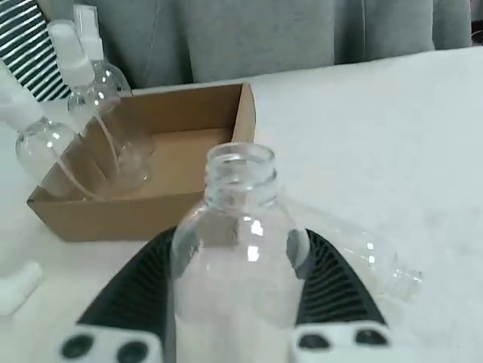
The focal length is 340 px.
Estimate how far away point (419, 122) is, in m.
0.324
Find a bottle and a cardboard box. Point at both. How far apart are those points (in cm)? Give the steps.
Bottle: pixel (222, 280), depth: about 11.0 cm
Cardboard box: pixel (189, 121), depth: about 36.0 cm
Difference in the image plane: about 11.0 cm
Depth difference = 36.0 - 11.0 = 25.0 cm
Straight-line distance = sqrt(difference in the image plane^2 + depth difference^2) = sqrt(11.0^2 + 25.0^2) = 27.3 cm
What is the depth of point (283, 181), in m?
0.290
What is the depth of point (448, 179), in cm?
26.5
